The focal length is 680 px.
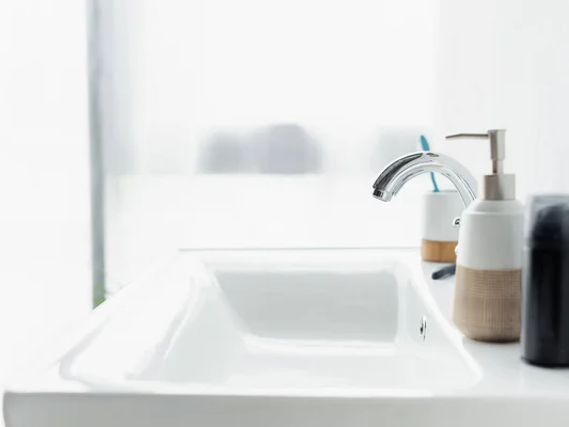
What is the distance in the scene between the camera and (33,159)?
2.12 meters

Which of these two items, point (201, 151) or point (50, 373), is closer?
point (50, 373)

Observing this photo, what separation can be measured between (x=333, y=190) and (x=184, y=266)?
1.16 metres

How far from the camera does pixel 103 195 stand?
2.30 m

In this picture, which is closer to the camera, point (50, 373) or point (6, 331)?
point (50, 373)

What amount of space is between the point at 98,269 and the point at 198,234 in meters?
0.37

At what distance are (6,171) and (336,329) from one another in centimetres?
134

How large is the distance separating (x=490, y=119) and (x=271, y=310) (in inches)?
19.0

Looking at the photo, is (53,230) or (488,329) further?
(53,230)

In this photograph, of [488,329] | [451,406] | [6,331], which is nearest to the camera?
[451,406]

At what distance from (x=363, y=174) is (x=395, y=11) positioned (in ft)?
1.69

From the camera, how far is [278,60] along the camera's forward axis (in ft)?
6.97

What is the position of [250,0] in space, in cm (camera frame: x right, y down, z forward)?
(-11, -67, 213)

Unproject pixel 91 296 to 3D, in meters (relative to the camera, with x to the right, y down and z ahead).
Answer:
(-0.66, 0.28, 2.33)

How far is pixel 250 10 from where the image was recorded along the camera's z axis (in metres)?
2.13

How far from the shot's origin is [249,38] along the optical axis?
83.9 inches

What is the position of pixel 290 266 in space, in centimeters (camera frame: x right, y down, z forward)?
(1, 9, 111)

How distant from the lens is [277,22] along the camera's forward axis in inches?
83.3

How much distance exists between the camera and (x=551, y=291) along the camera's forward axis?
1.76 feet

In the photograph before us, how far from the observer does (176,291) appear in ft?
3.02

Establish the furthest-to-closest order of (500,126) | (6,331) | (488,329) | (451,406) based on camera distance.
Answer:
(6,331)
(500,126)
(488,329)
(451,406)

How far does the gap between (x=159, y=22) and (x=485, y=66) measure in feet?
4.21

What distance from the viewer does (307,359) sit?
0.95 m
